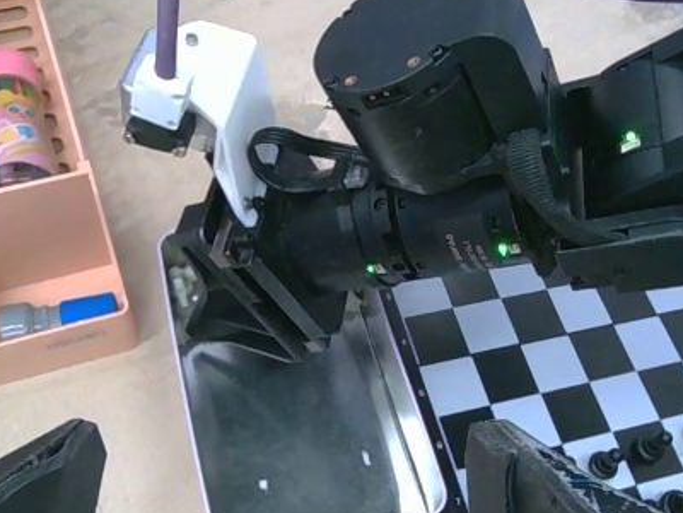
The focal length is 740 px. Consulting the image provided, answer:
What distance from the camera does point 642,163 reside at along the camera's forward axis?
253mm

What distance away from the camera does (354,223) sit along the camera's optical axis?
1.008ft

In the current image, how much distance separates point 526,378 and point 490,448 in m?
0.304

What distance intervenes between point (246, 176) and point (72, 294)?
0.190 m

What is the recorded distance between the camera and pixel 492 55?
23.1 cm

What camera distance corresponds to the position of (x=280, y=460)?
0.397 m

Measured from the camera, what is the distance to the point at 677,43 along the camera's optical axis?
263 mm

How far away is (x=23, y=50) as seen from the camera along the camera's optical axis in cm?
54.7

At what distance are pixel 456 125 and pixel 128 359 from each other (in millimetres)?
262

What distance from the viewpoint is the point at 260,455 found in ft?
1.306

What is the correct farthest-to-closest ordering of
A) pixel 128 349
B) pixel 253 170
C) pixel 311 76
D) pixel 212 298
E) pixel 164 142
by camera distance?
pixel 311 76, pixel 128 349, pixel 212 298, pixel 253 170, pixel 164 142

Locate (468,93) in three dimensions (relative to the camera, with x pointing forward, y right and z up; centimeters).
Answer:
(24.1, 4.1, 5.2)

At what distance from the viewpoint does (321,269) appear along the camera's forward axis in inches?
12.77

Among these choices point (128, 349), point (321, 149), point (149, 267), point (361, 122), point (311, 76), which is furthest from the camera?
point (311, 76)

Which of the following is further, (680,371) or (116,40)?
(116,40)

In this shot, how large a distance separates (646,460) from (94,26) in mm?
496

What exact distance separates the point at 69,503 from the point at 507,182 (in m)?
0.198

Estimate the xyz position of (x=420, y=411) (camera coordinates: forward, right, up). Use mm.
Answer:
(407, 44, -87)

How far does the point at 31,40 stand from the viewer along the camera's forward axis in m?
0.553

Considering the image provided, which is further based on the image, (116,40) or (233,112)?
(116,40)

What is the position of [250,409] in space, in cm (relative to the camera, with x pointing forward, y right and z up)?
(41.3, -5.2, -8.7)

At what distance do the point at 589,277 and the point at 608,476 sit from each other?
0.554ft

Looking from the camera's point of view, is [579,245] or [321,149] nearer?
[579,245]
